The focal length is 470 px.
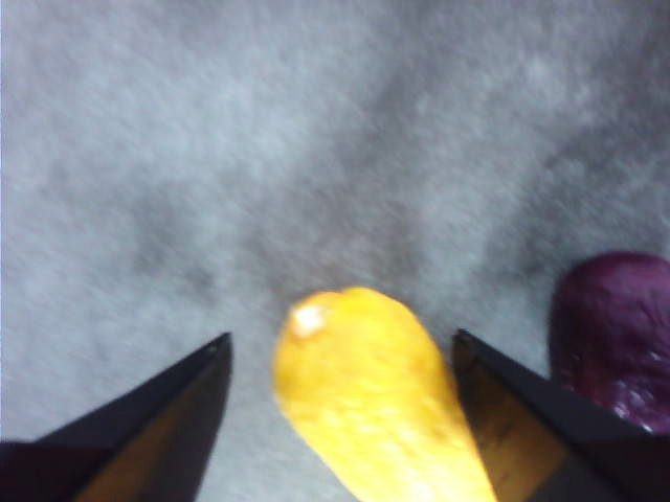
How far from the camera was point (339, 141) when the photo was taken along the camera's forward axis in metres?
0.141

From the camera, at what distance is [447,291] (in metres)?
0.157

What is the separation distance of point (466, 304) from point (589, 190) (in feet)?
0.179

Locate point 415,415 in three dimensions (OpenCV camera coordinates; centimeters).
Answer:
(1.7, 3.9, 11.4)

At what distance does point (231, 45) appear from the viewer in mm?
131

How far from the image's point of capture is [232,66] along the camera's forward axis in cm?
13.2

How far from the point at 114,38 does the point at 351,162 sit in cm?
7.1

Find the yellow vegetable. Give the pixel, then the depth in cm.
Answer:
(372, 403), 11.4 cm

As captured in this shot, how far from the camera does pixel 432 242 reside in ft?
0.501

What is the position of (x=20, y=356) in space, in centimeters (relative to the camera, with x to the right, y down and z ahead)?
(-9.7, 3.1, 14.3)

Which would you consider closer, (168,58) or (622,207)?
(168,58)

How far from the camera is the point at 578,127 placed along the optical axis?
5.91 inches

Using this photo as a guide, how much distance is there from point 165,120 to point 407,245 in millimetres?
80

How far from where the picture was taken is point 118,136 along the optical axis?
13.2 cm

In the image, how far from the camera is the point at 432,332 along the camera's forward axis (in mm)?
160

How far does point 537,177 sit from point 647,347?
5.9 cm

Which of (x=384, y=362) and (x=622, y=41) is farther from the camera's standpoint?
(x=622, y=41)

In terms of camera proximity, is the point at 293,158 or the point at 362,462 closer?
the point at 362,462
